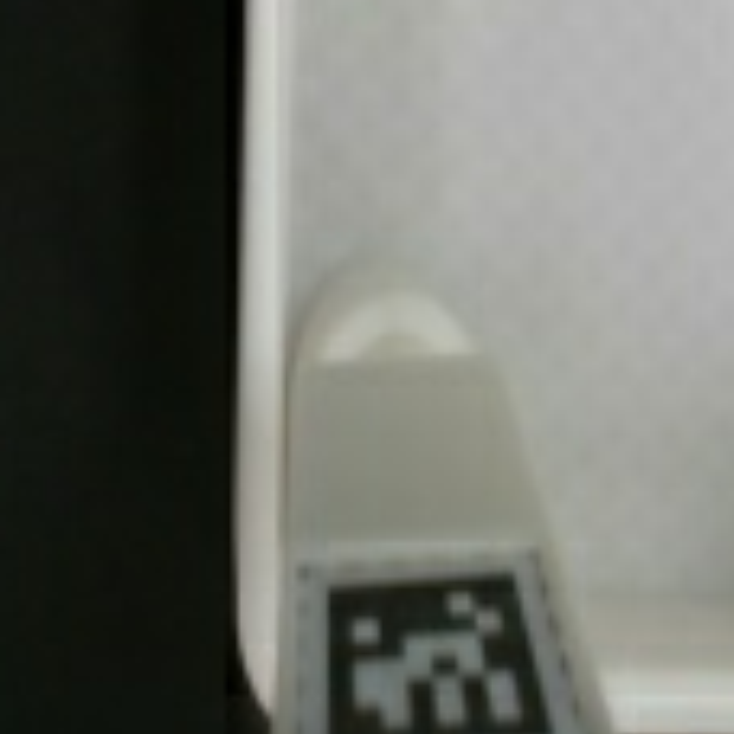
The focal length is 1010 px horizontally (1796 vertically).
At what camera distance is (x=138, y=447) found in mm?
187

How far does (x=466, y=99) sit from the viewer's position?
0.614 ft

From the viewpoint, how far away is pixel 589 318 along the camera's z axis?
0.194m

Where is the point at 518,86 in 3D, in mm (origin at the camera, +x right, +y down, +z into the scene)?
(28, -29, 188)

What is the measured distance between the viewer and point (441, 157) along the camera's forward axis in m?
0.187

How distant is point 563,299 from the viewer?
19.3cm

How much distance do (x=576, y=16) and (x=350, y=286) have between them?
5.1 cm

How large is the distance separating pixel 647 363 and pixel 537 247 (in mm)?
26

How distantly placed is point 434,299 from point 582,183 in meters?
0.031

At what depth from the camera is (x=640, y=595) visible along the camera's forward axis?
20.0 cm

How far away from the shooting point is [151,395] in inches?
7.35

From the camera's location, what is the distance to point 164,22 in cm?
18.1

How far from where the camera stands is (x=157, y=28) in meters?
0.181

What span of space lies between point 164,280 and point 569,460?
3.11 inches

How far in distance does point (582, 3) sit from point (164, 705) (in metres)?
0.108

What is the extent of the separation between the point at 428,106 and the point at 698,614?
0.078 m

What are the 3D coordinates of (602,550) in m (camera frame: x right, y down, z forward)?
(0.046, 0.020, 0.198)

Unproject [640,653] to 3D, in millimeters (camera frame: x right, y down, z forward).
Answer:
(52, 31, 194)
